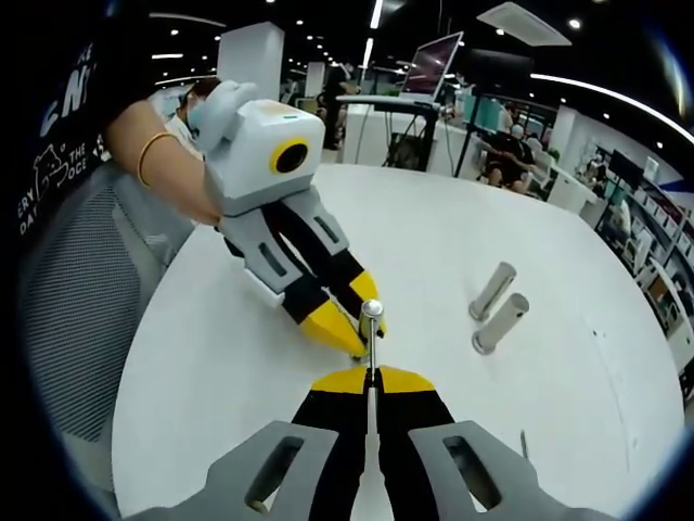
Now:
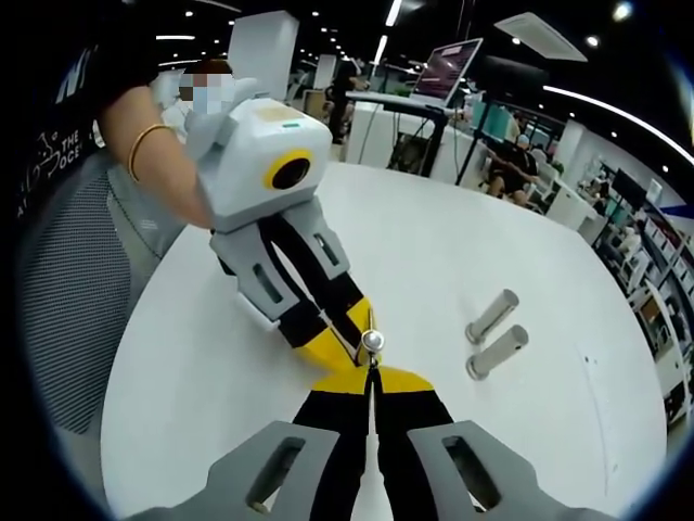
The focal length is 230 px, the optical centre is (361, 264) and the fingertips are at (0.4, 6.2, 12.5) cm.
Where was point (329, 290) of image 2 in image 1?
[331, 265]
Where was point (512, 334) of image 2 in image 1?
[512, 301]
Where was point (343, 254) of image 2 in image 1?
[342, 234]
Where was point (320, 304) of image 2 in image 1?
[323, 279]
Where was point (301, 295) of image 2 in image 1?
[305, 270]
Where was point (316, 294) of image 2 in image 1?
[318, 271]
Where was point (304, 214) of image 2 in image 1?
[303, 200]
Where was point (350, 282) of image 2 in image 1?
[351, 258]
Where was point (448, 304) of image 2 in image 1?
[449, 287]
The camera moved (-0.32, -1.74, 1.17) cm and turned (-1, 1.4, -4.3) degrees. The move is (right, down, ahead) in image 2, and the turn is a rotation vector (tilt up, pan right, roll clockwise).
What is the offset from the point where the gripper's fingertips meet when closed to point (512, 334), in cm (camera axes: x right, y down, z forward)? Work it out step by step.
In image 1: (512, 301)
Lens distortion: too large to triangulate
Estimated depth ≈ 14.2 cm
Right of the camera ≈ 11.5 cm
Down from the camera ≈ 5.3 cm
From the fingertips = (right, down, depth) − fingertips = (11.5, 5.3, 14.2) − (0.4, 6.2, 12.5) = (11.1, -0.9, 1.7) cm
Between the fingers? no
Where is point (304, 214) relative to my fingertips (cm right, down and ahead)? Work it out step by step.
In image 1: (303, 200)
Lens distortion: too large to triangulate
Estimated depth ≈ 15.4 cm
Right of the camera ≈ -4.0 cm
Down from the camera ≈ -3.5 cm
From the fingertips = (right, down, depth) − fingertips = (-4.0, -3.5, 15.4) − (0.4, 6.2, 12.5) = (-4.4, -9.7, 2.9) cm
Between the fingers? no
